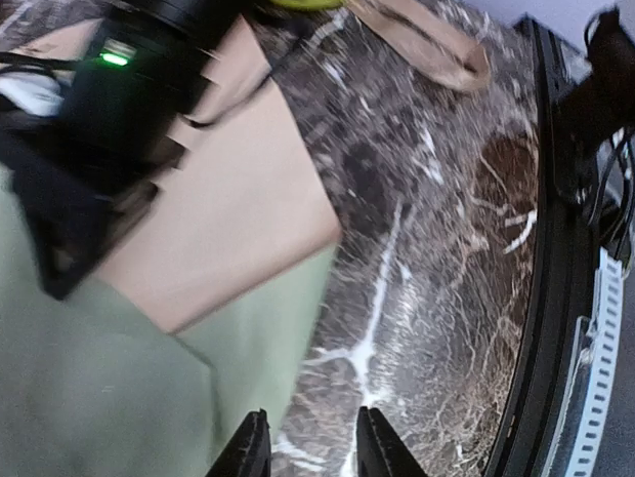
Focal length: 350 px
The point at (217, 235) or the point at (160, 97), farther from camera? -> The point at (217, 235)
For this image, determine the depth of the sage-green paper near (110, 381). Report lengths in mm. -> Approx. 154 mm
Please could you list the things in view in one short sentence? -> In view are a dark countertop with white veins, a tan sheet, pale green sheet-like material, a blurry black device with a green light, a tan strip-like item, part of a yellow-green object, a white strip with holes, and dark gripper tips.
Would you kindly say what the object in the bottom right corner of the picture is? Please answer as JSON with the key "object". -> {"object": "long white strip with a row of holes"}
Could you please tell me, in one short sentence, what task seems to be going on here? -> A robot seems to be working with flat, sheet-like items on a countertop, though the exact task isn't clear.
